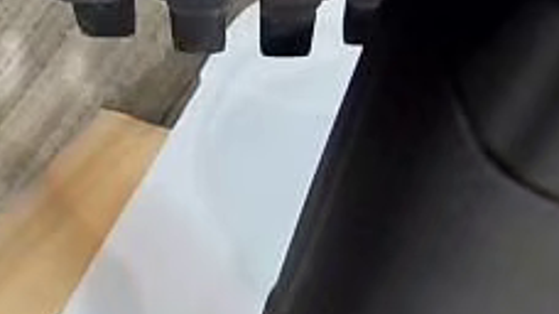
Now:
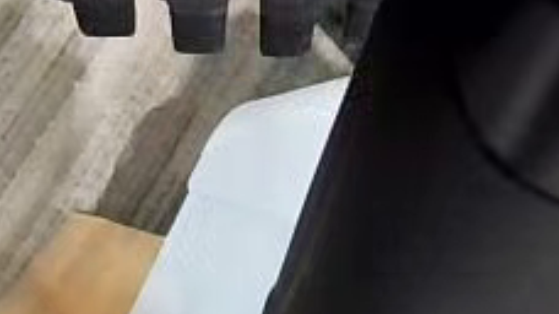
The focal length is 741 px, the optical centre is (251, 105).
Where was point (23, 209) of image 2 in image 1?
[53, 101]
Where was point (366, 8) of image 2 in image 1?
on the gripper
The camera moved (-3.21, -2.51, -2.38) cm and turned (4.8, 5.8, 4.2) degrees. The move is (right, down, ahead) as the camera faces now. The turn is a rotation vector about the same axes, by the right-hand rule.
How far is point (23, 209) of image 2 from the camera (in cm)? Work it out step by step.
Same point in image 1: (53, 101)
Lens distortion: small
Corrected for the turn = (53, 101) rotated by (-4.8, -5.8, -4.2) degrees = (-28, 182)
Disparity in x = -28 - 23 = -51 px
Pixels from centre = -28 - 251 = -279 px
Depth = (focal length * move right - pixels from centre * move ahead) / disparity = (741 * (-3.21) - (-279) * (-2.38)) / (-51) = (-2378.61 - 664.02) / (-51) = -3042.63 / (-51) = 59.7 cm
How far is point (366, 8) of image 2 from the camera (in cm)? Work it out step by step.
Same point in image 1: it moves with the camera, so can't triangulate
Estimated depth ~ 13.5 cm
